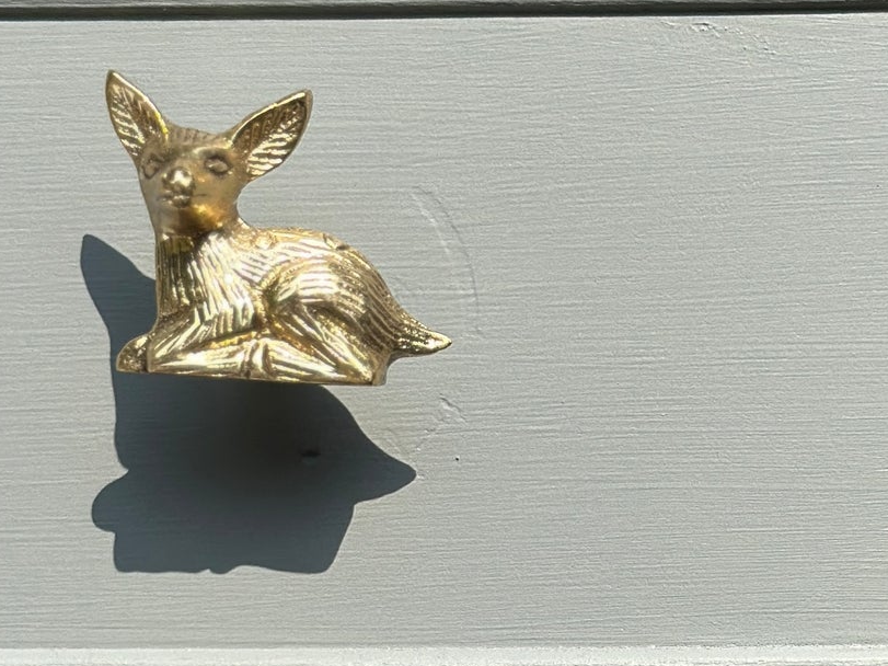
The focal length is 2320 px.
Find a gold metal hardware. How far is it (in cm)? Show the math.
Location: (250, 266)
Edge pixels: (107, 77), (355, 383)
Size in the image = sqrt((355 - 107)**2 + (383 - 77)**2) = 394 px
True size ~ 6.5 cm
Distance from the camera = focal length * true size / size in the image = 2320 * 6.5 / 394 = 38.3 cm
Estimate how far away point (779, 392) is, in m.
0.401
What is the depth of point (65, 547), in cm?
40.1
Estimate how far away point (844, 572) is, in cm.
40.1
